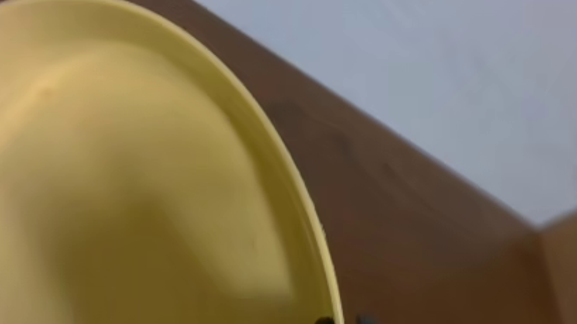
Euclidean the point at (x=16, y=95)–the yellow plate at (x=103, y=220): 4.4 cm
